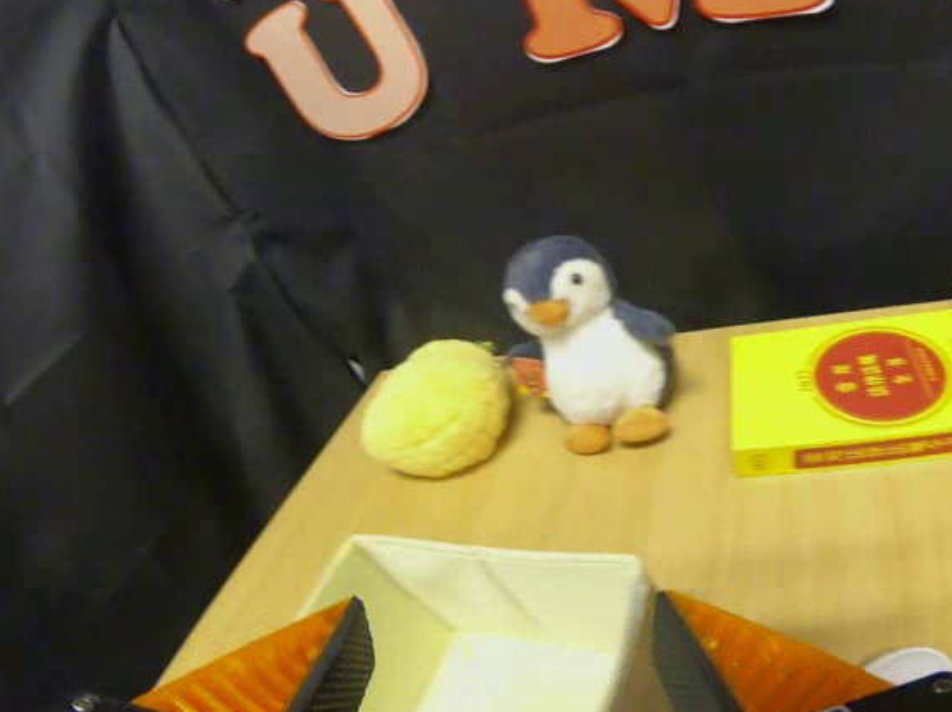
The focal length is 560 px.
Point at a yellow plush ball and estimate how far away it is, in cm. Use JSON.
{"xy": [436, 411], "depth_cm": 54.7}
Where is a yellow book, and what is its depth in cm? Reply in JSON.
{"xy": [866, 392], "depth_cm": 40.8}
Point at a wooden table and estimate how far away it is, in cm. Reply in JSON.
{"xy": [927, 543], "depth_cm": 30.3}
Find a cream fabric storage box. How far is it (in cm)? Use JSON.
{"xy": [486, 567], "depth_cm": 28.7}
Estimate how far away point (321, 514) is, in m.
0.64
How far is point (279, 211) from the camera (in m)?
0.96
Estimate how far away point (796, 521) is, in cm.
37.7
